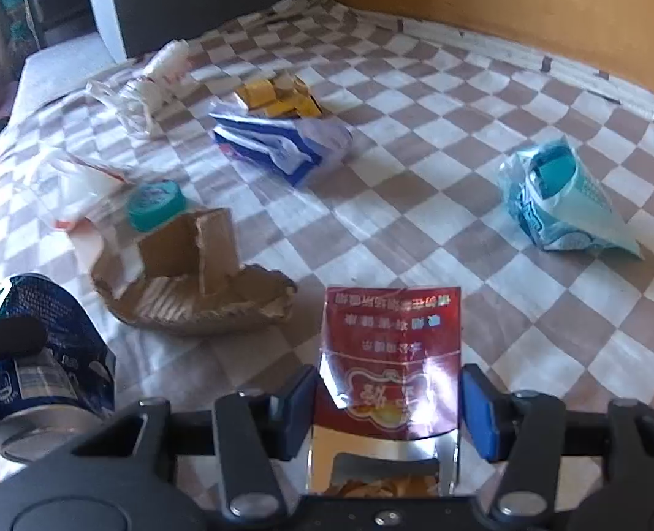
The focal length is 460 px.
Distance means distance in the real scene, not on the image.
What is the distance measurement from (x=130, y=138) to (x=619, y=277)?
478 mm

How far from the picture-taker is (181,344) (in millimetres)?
254

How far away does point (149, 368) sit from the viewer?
0.802 feet

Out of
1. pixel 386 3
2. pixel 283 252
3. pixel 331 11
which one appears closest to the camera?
pixel 283 252

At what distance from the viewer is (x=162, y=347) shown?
25.5 cm

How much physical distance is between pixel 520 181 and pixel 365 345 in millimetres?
176

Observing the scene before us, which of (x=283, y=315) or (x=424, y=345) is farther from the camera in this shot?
(x=283, y=315)

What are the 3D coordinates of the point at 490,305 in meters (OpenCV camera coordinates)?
(0.092, 0.023, 0.246)

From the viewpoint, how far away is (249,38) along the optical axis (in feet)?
2.098

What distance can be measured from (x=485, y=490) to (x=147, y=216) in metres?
0.293

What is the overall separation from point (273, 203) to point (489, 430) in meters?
0.270

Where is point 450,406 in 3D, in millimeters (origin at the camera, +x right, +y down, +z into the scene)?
(36, 43, 129)

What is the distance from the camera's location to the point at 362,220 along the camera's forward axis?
31.1 cm

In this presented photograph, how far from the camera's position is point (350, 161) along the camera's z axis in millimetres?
363

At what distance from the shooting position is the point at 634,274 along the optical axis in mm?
242

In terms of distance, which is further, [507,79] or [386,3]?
[386,3]

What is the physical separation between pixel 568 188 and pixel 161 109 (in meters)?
0.457

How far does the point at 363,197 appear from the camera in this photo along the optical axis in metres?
0.329

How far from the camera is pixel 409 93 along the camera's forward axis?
443 mm

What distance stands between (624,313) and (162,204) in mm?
327

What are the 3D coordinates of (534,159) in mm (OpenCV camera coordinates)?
(125, -65, 252)

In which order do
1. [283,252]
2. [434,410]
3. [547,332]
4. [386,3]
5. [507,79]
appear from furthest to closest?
1. [386,3]
2. [507,79]
3. [283,252]
4. [547,332]
5. [434,410]

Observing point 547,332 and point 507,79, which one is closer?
point 547,332
